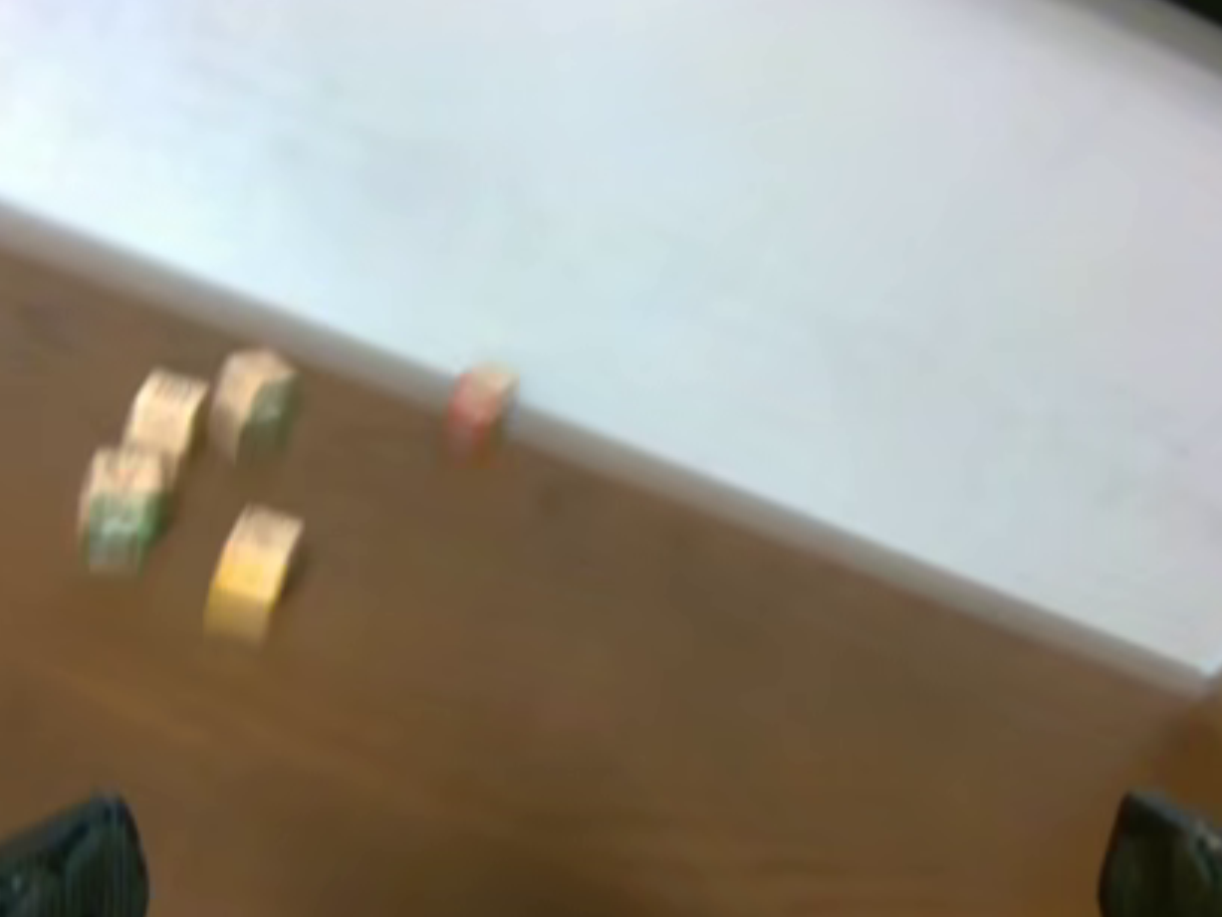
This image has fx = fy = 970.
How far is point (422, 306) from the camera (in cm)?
65.8
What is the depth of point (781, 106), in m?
0.565
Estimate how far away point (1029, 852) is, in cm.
54.7
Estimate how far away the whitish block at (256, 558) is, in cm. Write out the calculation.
Physical span ~ 6.2 cm
Opposite edges: (231, 634), (272, 512)
Span in pixels = sqrt((272 - 231)**2 + (634 - 512)**2) = 129 px
Distance from the camera = focal length * physical span / span in pixels = 970 * 6.2 / 129 = 46.6 cm
